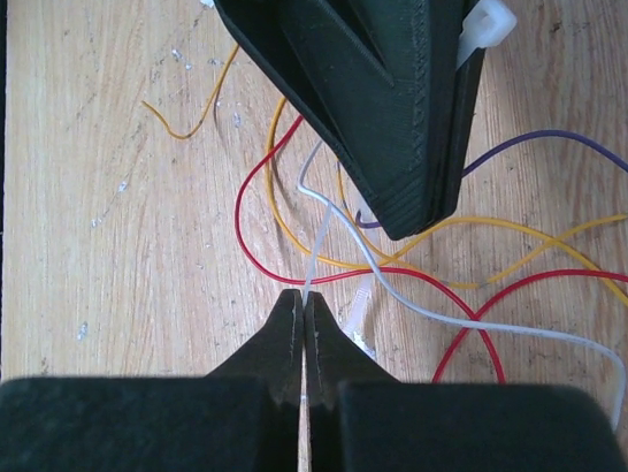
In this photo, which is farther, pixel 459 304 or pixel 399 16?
pixel 459 304

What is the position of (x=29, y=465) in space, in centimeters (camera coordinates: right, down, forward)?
(-1.9, 1.5, 2.9)

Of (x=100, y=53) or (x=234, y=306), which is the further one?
(x=100, y=53)

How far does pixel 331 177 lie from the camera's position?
0.199m

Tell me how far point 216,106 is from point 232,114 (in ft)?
0.039

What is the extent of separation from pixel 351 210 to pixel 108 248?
0.147 meters

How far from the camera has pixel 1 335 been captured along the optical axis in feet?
0.947

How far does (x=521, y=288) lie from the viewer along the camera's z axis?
159 millimetres

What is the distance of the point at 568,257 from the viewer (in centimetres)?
15.4

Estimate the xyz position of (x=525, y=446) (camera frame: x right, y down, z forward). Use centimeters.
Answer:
(1.5, 1.5, 3.1)

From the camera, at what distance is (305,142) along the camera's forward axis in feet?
0.680

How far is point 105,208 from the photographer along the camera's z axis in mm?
261

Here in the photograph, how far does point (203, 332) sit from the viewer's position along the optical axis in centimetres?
21.8

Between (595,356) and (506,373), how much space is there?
0.094ft

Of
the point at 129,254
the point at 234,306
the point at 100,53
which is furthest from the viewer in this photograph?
the point at 100,53

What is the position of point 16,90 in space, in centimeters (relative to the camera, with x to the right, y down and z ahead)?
(-20.9, -10.2, 31.8)

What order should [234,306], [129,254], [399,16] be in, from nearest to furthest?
[399,16]
[234,306]
[129,254]

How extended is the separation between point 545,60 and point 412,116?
0.103 m

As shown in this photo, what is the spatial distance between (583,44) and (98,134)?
252mm

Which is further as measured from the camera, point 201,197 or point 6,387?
point 201,197

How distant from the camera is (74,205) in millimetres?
274

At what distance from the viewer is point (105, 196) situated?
10.31 inches

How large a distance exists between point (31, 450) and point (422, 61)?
8.8 centimetres
